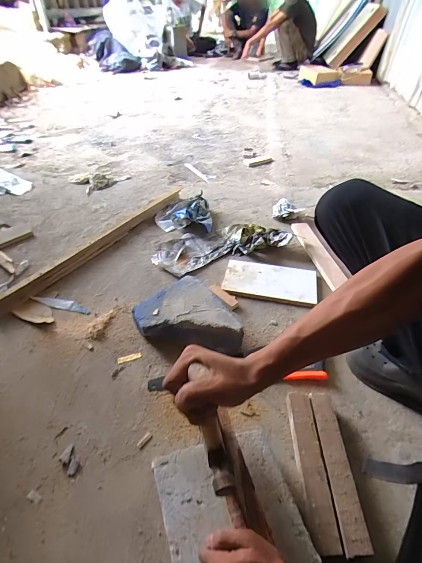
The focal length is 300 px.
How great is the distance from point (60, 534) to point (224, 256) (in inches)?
30.40

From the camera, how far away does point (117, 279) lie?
942mm

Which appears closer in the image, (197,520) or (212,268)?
(197,520)

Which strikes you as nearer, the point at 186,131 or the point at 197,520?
the point at 197,520

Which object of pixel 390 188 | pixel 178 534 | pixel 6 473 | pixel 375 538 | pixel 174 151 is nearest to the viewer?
pixel 178 534

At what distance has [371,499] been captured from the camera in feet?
1.761

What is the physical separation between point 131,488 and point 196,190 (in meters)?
1.083

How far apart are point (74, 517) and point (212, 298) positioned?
50.8 cm

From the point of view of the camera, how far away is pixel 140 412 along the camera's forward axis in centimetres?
64.6

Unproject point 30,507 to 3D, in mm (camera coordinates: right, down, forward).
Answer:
(-317, 397, 529)

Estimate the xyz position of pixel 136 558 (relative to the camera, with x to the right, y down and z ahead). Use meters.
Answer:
(-0.120, 0.442, 0.482)

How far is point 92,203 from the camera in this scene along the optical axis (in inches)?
49.47

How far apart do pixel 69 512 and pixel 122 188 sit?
1162 mm

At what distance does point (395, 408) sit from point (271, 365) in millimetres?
479

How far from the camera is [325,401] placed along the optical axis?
2.012ft

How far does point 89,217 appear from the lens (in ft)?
3.881

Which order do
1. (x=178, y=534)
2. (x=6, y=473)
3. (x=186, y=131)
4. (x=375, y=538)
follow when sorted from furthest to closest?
(x=186, y=131) > (x=6, y=473) > (x=375, y=538) > (x=178, y=534)

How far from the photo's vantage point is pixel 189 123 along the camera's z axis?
7.033 feet

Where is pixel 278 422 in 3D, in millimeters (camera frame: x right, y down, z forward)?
(141, 293, 627)

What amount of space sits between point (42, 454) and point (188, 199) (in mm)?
957

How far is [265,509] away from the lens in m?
0.469

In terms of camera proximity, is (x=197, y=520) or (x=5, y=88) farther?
(x=5, y=88)

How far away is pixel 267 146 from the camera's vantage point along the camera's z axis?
185.3 cm
